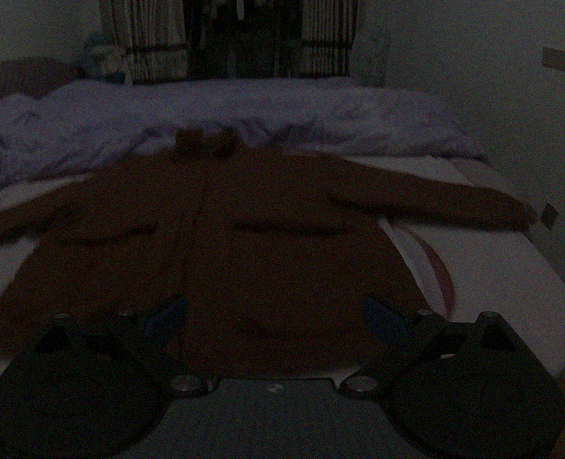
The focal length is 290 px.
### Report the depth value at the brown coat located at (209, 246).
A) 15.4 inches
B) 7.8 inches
A)

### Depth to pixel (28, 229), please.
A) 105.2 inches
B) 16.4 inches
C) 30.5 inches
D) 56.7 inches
B)

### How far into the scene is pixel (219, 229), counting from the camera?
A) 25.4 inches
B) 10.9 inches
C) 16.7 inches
C)

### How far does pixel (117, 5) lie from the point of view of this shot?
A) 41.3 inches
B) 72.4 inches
B)

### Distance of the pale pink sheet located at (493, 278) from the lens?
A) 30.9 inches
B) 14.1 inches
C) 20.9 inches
B)

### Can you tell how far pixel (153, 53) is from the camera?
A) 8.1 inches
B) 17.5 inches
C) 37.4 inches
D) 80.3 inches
D)

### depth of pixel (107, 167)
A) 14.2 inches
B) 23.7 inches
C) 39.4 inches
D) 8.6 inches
B)

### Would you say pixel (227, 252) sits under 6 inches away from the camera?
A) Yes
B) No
B)

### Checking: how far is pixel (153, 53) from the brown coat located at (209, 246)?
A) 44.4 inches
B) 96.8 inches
B)

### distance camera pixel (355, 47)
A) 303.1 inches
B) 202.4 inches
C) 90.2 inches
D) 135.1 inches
C)

